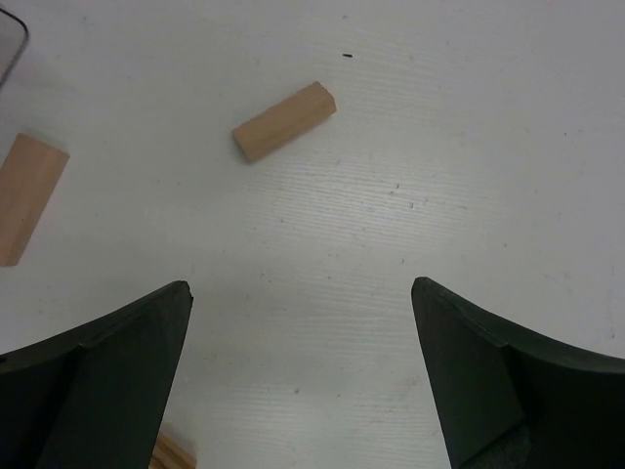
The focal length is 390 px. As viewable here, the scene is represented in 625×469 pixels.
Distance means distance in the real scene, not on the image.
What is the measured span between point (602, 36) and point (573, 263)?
19.1 centimetres

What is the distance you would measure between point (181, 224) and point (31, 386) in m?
0.228

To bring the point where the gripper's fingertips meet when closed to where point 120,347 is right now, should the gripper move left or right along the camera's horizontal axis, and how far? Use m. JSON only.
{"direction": "left", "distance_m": 0.043}

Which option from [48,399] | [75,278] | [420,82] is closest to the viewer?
[48,399]

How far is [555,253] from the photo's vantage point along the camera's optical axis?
0.317 m

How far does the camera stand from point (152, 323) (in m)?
0.114

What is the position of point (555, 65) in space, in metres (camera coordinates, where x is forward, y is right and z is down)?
(0.316, 0.199, -0.142)

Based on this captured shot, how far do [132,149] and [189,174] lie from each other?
45mm

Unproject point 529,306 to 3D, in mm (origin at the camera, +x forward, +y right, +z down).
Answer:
(315, 177, 57)

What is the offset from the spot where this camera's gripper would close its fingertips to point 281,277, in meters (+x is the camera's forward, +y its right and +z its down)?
(0.145, -0.020, 0.011)

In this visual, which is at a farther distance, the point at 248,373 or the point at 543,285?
the point at 543,285

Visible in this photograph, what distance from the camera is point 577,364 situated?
2.56 inches

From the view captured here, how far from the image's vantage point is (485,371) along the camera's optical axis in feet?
0.281

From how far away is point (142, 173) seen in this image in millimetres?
282

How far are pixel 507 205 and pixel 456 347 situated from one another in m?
0.246

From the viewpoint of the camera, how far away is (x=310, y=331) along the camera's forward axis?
11.68 inches

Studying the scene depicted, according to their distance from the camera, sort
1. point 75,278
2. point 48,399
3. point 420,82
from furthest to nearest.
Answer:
1. point 420,82
2. point 75,278
3. point 48,399

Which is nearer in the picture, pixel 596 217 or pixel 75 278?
pixel 75 278

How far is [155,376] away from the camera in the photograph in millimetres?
116

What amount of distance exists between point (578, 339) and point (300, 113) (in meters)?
0.293

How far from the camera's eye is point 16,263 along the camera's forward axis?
0.891 ft

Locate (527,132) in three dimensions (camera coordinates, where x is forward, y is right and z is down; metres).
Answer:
(0.314, 0.175, -0.086)

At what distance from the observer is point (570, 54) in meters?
0.317

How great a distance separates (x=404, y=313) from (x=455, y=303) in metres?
0.200

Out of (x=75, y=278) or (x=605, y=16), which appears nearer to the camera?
(x=75, y=278)

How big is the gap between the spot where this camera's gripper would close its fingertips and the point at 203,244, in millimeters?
159

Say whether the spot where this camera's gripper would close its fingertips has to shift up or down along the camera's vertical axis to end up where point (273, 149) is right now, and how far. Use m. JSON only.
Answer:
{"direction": "up", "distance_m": 0.084}
